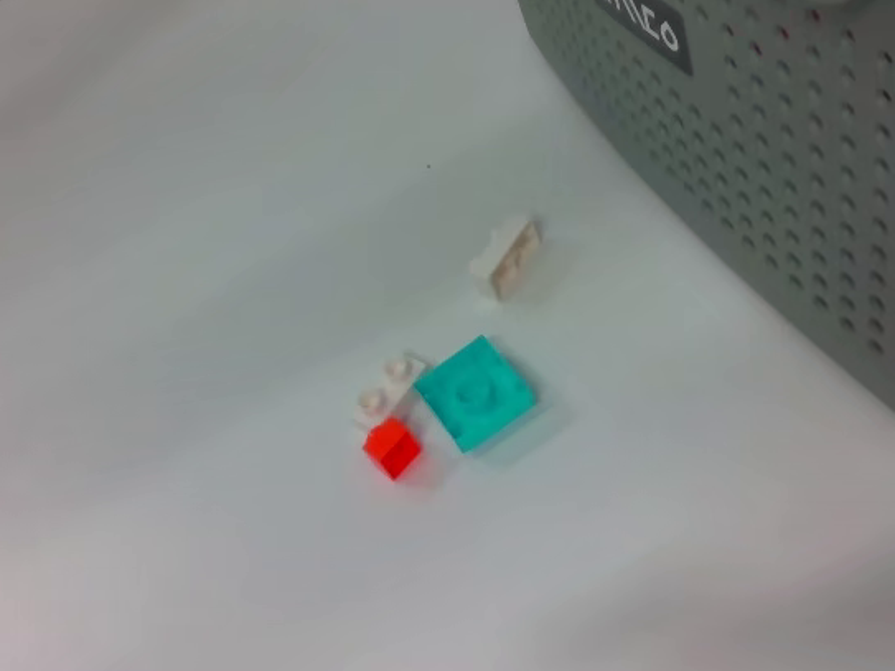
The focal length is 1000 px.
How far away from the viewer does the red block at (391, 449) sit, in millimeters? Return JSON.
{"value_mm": 342}
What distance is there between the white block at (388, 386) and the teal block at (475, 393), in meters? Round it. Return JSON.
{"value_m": 0.03}
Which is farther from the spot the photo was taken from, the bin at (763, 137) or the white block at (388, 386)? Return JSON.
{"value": "white block"}
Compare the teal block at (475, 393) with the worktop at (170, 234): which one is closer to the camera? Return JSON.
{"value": "teal block"}
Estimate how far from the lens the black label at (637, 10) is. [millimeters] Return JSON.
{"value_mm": 292}
